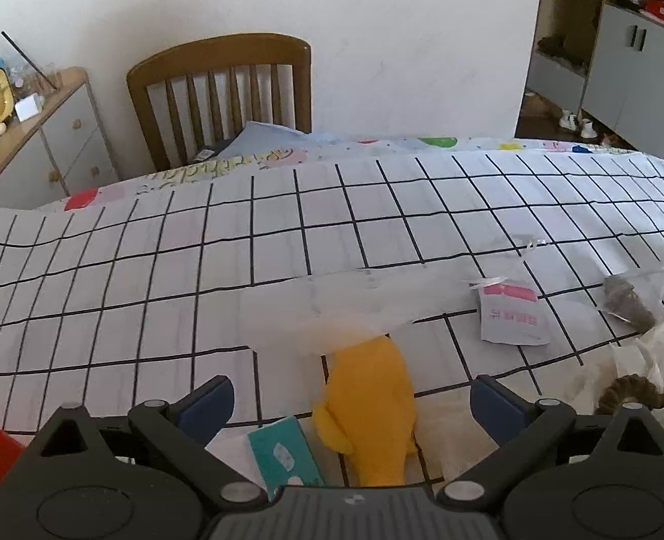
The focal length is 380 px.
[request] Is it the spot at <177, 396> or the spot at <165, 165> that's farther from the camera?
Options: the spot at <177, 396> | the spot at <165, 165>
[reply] the spot at <165, 165>
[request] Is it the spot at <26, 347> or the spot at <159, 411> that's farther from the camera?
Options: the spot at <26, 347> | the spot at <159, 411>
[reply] the spot at <26, 347>
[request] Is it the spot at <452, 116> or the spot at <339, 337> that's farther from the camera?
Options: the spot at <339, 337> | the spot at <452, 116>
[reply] the spot at <452, 116>
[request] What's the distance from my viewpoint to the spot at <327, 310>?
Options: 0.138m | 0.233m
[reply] 0.233m
